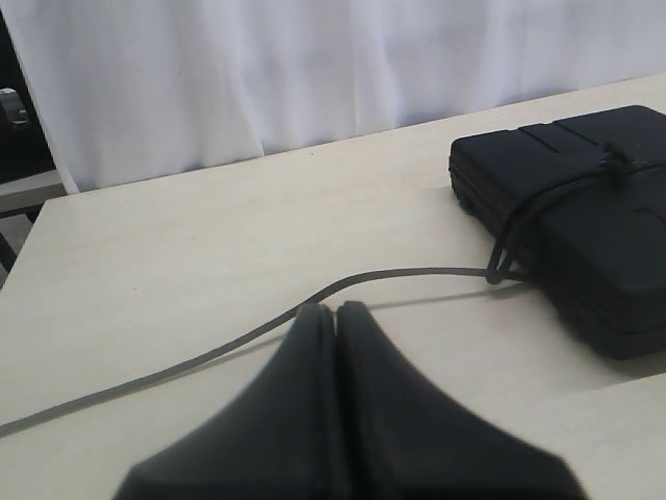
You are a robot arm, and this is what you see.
[request] Estimate how far from the lens point (391,297) is.
[reply] 0.41 meters
[request] how far between point (208,139) and point (307,350)
[reply] 0.58 meters
[request] I want to know how far point (307,350) is from the camera.
[reply] 0.09 meters
[request] Which of the two, point (208,139) or point (502,350), is further from the camera?
[reply] point (208,139)
[request] Please tell me the depth of point (583,315) as seen from the camera.
[reply] 0.33 meters
[request] I'd like the distance from the camera to point (102,43).
[reply] 0.55 meters
